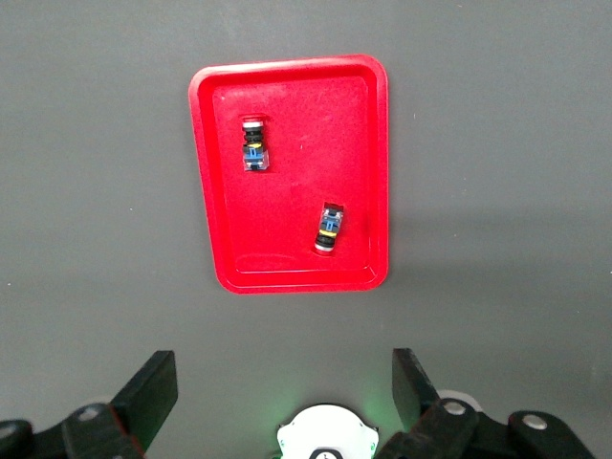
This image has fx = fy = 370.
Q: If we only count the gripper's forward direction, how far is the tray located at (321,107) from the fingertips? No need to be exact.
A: 37 cm.
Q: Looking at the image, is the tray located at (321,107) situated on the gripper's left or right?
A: Right.
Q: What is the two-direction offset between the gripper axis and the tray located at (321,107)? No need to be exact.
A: 3 cm to the right, then 21 cm up.
